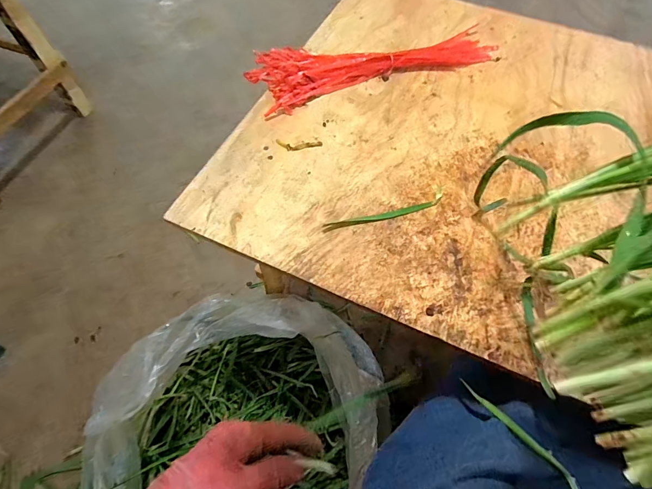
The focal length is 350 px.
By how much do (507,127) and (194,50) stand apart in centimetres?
141.0

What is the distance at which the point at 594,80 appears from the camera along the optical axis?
0.532 m

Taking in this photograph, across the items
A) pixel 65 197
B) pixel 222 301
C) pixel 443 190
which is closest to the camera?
pixel 443 190

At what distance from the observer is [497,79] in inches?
20.65

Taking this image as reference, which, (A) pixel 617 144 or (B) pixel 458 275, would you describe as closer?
(B) pixel 458 275

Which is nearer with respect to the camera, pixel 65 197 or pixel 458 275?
pixel 458 275

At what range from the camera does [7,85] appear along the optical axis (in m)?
1.231

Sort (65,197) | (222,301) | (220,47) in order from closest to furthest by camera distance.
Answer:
(222,301)
(65,197)
(220,47)

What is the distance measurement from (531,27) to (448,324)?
1.844 ft

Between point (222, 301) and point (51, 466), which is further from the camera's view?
point (51, 466)

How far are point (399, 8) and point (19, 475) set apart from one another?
111.1 cm

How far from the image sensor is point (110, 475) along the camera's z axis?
0.524 metres

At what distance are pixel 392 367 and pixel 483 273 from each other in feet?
1.525

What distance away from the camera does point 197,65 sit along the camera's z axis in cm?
136.4

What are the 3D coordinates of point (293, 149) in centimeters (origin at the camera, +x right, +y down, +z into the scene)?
(-4.1, -12.2, 45.1)

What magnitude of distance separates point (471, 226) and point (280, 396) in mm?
478

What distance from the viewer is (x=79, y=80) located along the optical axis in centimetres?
109.6

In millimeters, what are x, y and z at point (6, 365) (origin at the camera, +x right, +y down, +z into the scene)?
(-699, 263, 794)

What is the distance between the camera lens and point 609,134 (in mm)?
469

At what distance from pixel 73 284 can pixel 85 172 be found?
38.6cm

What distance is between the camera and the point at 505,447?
33.6 cm

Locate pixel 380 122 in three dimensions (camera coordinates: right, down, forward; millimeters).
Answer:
(75, -166, 477)

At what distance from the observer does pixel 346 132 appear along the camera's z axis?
46.8 centimetres
